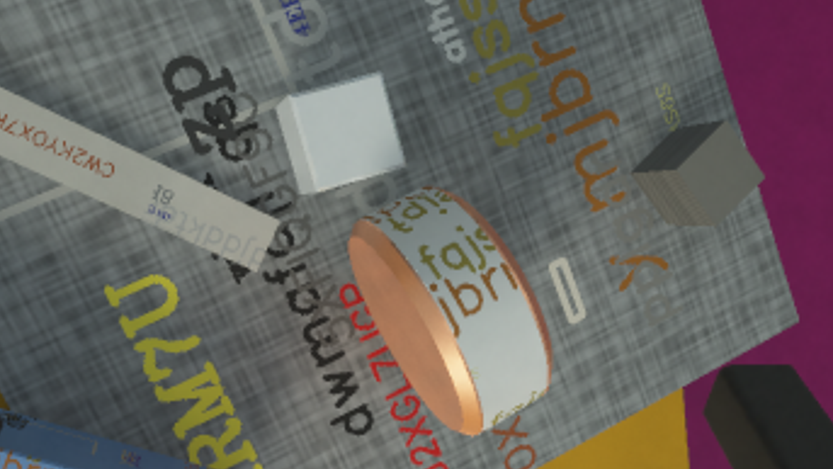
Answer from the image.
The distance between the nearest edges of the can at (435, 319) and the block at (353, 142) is 0.4 inches.
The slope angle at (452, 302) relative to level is 18 degrees.
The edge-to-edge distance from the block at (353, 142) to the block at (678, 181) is 4.5 inches.
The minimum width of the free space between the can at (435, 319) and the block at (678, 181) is 3.8 inches.
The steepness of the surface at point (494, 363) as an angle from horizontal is 13 degrees.
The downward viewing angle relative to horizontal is 71 degrees.
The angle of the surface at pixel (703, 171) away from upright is 90 degrees.
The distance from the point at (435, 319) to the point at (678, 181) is 5.6 inches.
